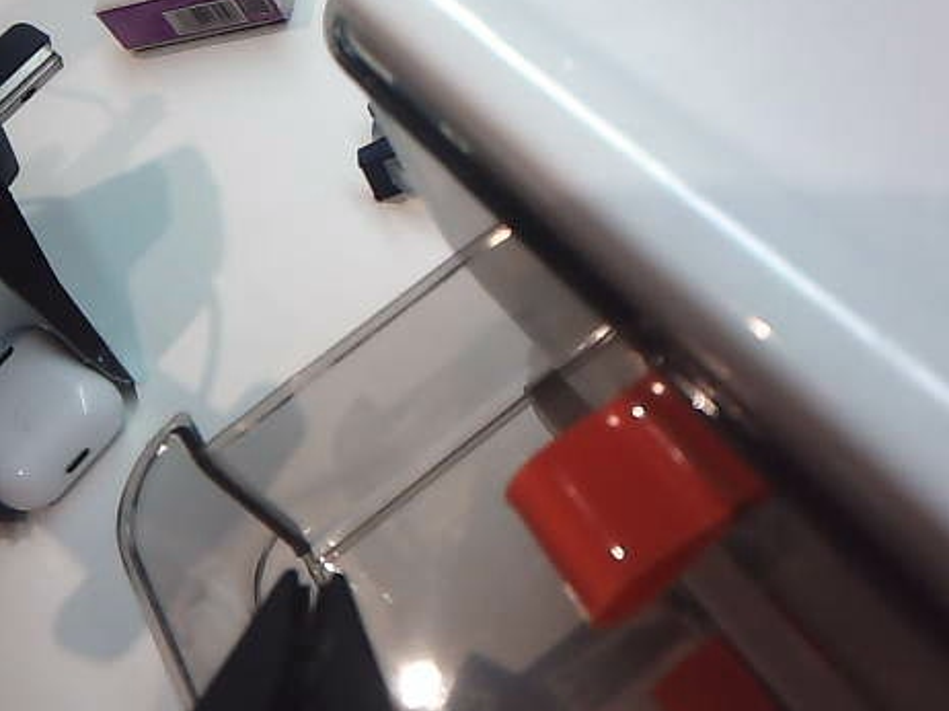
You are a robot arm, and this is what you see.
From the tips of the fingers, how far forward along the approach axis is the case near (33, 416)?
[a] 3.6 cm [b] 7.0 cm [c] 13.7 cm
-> c
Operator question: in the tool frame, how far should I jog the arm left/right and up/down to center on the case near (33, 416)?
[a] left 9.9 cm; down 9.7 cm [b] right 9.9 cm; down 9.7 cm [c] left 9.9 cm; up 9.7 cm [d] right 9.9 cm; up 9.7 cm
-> a
